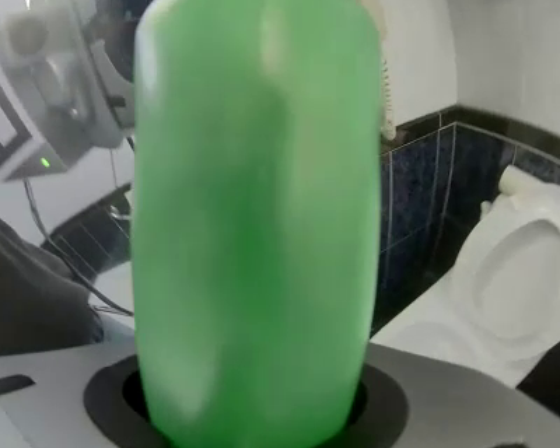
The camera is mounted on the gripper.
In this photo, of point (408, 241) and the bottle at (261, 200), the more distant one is point (408, 241).
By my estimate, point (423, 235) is 88.3 centimeters from the camera.
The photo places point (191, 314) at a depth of 4.7 centimeters.
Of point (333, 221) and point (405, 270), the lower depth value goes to point (333, 221).
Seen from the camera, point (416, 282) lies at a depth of 114.1 centimeters.
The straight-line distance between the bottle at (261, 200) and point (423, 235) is 106.4 centimeters.
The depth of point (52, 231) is 92.4 centimeters.
